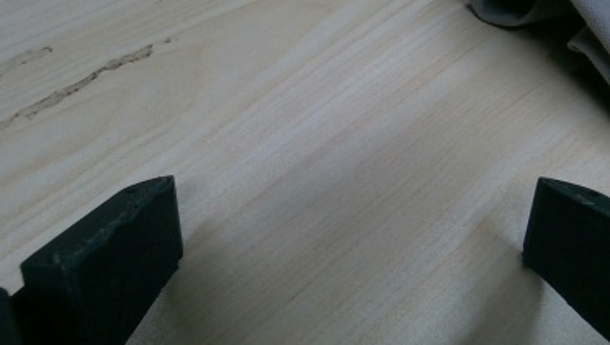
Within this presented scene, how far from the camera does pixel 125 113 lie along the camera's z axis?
123 mm

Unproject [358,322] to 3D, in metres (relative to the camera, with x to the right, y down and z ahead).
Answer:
(0.014, 0.039, 0.092)

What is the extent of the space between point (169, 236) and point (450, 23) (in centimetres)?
12.6

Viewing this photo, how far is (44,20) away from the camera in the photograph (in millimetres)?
144

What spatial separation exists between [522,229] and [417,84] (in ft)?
0.19

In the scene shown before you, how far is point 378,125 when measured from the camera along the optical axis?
0.12 meters

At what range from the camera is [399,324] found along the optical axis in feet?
0.30

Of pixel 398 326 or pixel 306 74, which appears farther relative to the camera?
pixel 306 74

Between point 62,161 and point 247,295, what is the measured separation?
74mm

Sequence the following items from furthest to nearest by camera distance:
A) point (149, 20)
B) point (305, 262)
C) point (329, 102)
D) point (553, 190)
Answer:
point (149, 20), point (329, 102), point (305, 262), point (553, 190)

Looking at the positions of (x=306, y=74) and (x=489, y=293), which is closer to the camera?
(x=489, y=293)

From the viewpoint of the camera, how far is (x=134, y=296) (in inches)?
2.67

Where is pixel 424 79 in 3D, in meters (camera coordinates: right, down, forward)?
(0.043, -0.033, 0.124)

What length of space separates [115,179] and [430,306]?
100 mm

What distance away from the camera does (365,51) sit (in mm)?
131

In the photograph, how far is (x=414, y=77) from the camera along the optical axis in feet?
0.41

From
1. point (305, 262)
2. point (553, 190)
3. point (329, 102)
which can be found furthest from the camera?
point (329, 102)

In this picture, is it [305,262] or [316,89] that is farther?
[316,89]

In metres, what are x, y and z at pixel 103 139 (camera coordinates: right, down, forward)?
(-0.066, -0.011, 0.118)

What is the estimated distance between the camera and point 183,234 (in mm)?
104

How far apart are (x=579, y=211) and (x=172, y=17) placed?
14.8 cm

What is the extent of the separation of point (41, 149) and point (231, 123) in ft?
0.20

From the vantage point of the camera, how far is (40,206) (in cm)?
10.9
